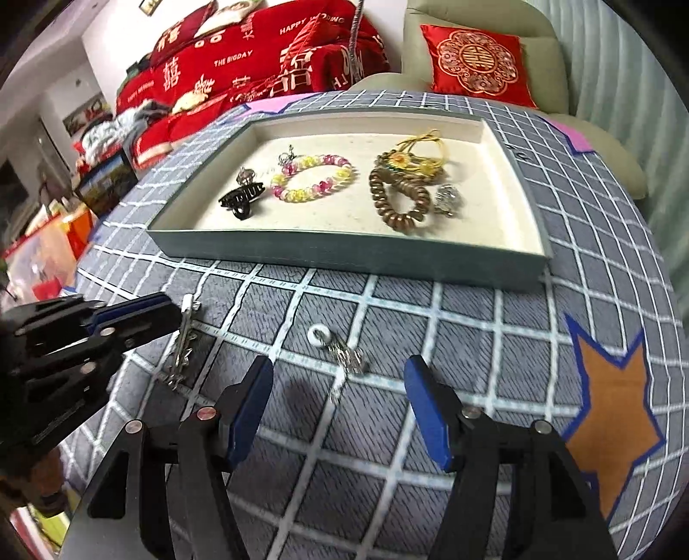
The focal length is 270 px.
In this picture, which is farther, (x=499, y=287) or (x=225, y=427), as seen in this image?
(x=499, y=287)

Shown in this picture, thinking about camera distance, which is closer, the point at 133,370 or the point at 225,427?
the point at 225,427

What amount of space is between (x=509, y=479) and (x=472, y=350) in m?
0.073

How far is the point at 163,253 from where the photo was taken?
20.7 centimetres

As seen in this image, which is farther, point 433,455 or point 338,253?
point 338,253

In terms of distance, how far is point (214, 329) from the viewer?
155 millimetres

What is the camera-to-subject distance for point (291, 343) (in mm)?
143

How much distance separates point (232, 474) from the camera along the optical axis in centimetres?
10.6

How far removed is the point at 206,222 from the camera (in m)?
0.216

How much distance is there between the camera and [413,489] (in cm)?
9.3

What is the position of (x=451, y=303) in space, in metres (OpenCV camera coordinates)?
(0.064, 0.005, 0.139)

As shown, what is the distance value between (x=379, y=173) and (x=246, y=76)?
164.1 cm

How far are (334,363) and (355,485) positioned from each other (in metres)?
0.063

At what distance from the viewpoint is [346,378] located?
0.128 metres

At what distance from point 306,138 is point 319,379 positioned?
27.8cm

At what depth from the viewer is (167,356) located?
149 millimetres

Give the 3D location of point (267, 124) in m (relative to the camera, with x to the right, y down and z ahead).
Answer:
(-0.090, -0.218, 0.280)
